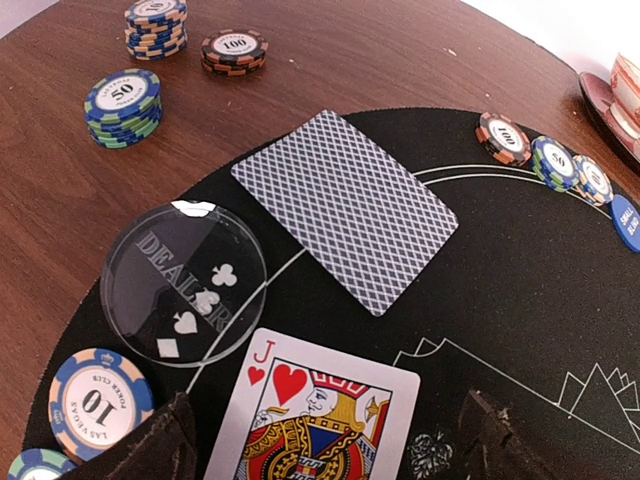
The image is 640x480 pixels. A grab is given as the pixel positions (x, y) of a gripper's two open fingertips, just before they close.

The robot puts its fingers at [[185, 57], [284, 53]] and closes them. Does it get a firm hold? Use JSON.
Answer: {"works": true}

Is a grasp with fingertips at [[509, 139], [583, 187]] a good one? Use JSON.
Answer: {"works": false, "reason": "too_narrow"}

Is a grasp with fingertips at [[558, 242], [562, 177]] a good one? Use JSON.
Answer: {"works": false, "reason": "finger_hits_object"}

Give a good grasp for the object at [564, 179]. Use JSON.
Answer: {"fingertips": [[541, 133], [556, 202]]}

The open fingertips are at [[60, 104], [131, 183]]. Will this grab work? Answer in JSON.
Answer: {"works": false, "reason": "slips"}

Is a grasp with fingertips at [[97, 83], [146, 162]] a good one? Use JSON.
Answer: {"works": true}

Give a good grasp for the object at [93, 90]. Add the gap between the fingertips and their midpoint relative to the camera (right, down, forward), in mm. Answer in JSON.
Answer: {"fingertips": [[70, 137], [182, 92]], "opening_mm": 64, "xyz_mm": [-101, -63, 144]}

